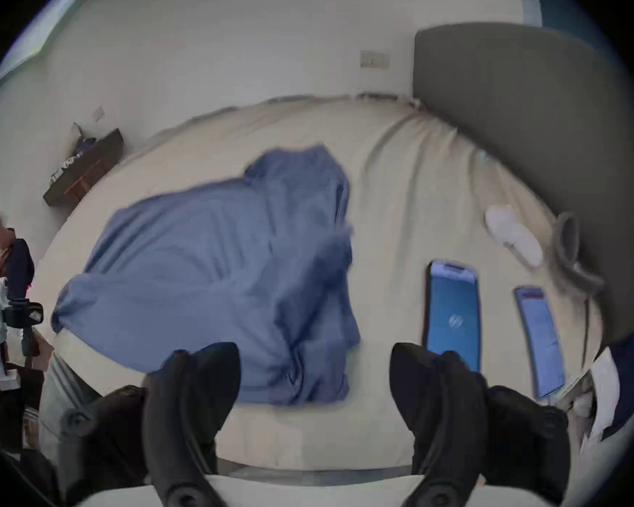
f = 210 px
Input: For the log: distance between pixel column 451, row 268 and pixel column 141, row 317?
Options: 44.9 cm | 68.9 cm
Output: 44.9 cm
Input: For the log: distance between pixel column 318, row 406 and pixel column 253, row 190?
Options: 85.6 cm | 55.6 cm | 36.1 cm
Output: 36.1 cm
Input: For the log: distance between pixel column 366, row 416 and pixel column 417, row 100?
Options: 137.3 cm | 28.6 cm | 62.6 cm
Output: 137.3 cm
Input: Work out which of pixel column 417, row 100 and pixel column 451, row 268 is closer to the camera.
Options: pixel column 417, row 100 | pixel column 451, row 268
Output: pixel column 451, row 268
Input: Guess how far pixel column 253, row 190 is from the lens.
Options: 37.2 cm | 18.8 cm
Output: 37.2 cm
Input: Is pixel column 357, row 223 or is pixel column 366, row 416 the farther one from the camera?
Options: pixel column 366, row 416 | pixel column 357, row 223
Output: pixel column 357, row 223
